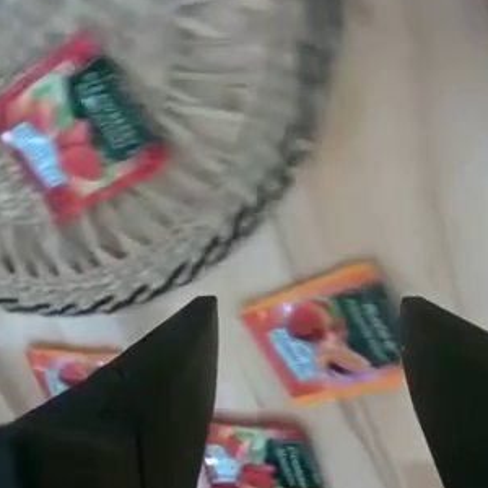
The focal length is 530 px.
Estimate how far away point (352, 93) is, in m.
0.203
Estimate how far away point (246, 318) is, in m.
0.263
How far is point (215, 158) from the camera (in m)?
0.228
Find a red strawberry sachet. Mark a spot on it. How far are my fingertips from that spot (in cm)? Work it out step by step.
Where the fingertips would meet: pixel (310, 313), depth ≈ 10.9 cm
Red strawberry sachet: pixel (67, 119), depth ≈ 23.6 cm
Ahead = object depth − fingertip depth = 23.6 − 10.9 = 12.7 cm
Right of the fingertips ≈ -9.6 cm
Down from the fingertips ≈ -6.5 cm
Straight-line distance = √(ahead² + right² + down²) = √(12.7² + (-9.6)² + (-6.5)²) = 17.2 cm
